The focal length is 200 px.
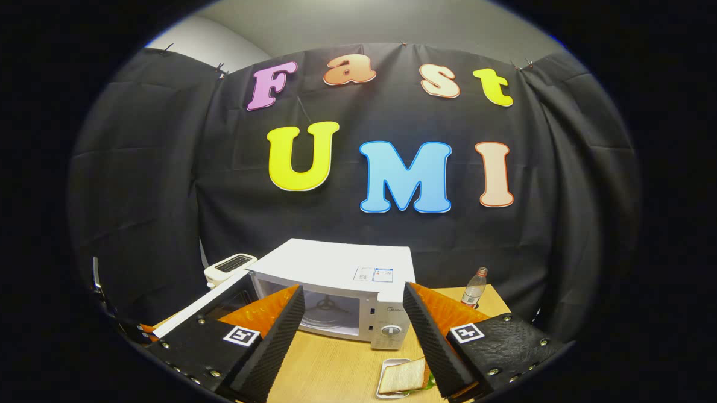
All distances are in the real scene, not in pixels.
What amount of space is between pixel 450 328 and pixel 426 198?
0.67 metres

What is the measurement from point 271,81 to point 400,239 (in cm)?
99.5

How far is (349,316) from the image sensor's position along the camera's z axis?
18.48 inches

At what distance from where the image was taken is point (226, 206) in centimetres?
74.7

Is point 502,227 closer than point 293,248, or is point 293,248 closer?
point 293,248

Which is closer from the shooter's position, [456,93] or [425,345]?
[425,345]

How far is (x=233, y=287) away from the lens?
33.2 centimetres

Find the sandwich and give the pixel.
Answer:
[403,377]

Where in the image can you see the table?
[331,377]

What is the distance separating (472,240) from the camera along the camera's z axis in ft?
2.21

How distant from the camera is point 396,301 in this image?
31.7 centimetres

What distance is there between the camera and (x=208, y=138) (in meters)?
0.72

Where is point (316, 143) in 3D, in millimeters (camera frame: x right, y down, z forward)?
(-156, -251, 694)

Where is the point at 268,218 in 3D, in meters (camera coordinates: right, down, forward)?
(-0.380, 0.082, 0.748)

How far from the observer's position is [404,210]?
70.7 centimetres

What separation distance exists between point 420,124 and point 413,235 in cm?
49.0

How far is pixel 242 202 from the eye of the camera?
74.5 cm

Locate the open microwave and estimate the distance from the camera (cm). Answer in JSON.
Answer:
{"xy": [341, 287], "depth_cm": 36.4}

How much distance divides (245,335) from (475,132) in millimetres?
887
